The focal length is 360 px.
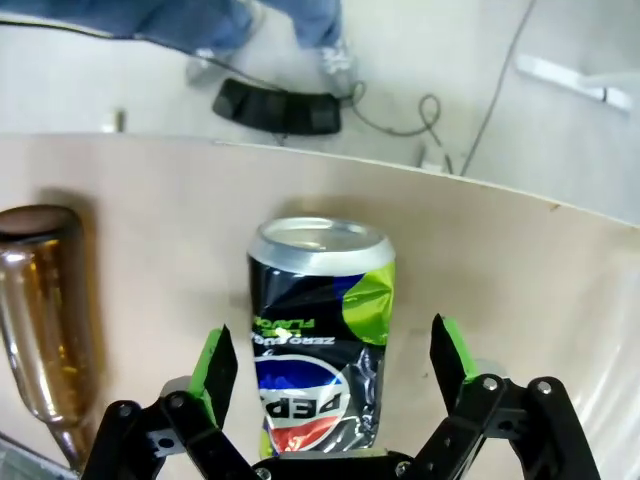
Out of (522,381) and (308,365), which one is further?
(522,381)

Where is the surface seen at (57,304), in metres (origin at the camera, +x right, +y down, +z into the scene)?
(-0.122, 0.027, 0.137)

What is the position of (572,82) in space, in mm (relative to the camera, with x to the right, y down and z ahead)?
(607, -396, 664)

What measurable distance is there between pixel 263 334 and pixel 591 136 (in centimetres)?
95.0

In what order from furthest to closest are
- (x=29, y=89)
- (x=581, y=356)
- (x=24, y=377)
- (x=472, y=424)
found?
(x=29, y=89), (x=581, y=356), (x=24, y=377), (x=472, y=424)

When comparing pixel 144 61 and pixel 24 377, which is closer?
pixel 24 377

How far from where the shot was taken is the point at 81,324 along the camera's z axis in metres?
0.16

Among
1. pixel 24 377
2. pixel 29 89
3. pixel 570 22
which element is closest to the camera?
pixel 24 377

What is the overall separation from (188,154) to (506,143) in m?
0.78

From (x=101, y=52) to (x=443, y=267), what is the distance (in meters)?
0.99

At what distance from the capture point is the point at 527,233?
140mm

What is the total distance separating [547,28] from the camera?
639 millimetres

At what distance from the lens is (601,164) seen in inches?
27.87

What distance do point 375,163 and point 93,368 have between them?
181mm

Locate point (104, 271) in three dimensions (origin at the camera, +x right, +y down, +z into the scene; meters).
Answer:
(-0.108, 0.012, 0.160)

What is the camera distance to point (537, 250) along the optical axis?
142mm

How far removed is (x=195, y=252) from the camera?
0.15 metres

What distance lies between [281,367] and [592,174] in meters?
0.94

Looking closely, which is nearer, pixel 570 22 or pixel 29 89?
pixel 570 22

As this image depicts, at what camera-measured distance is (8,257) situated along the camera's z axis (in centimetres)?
11.6

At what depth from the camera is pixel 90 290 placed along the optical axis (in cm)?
16.6

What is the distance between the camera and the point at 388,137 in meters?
0.74

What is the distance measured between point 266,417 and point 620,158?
1.02 metres
